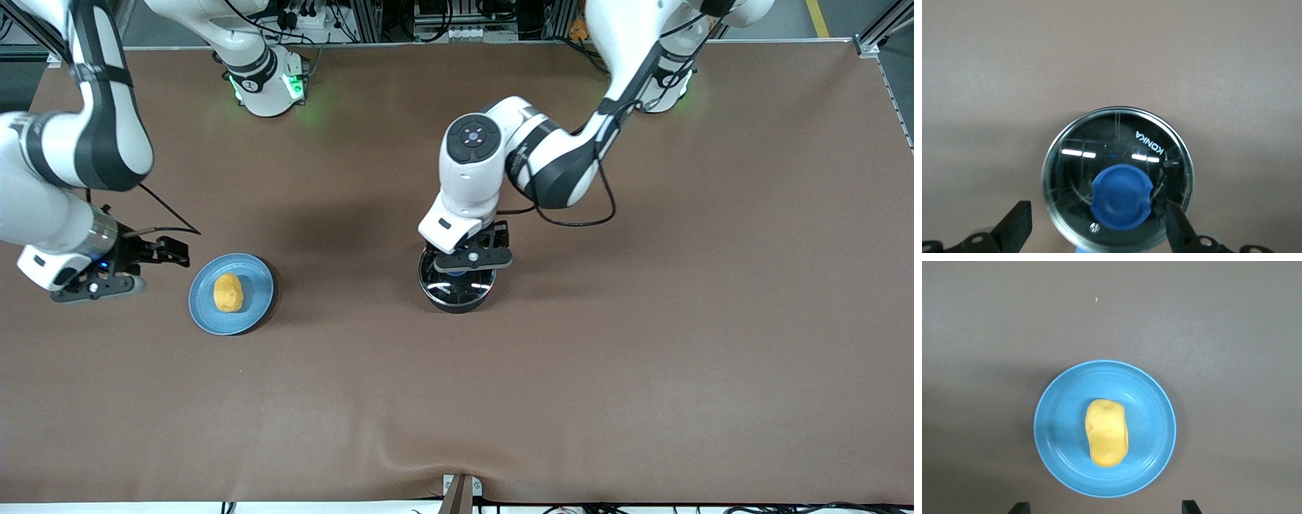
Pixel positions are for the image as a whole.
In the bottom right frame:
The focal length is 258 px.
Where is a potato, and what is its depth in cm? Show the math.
Pixel: (1104, 433)
Edge pixels: (1102, 399), (1112, 466)
Size in pixels = √((1112 - 1102)² + (466 - 399)²) = 68 px
Physical size ≈ 8.6 cm
Distance = focal length × physical size / size in pixels = 258 × 8.6 / 68 = 32.6 cm
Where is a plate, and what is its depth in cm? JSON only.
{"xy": [1062, 432], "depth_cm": 36.5}
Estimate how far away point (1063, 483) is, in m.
0.362
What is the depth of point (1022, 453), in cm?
38.0
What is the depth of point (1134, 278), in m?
0.334
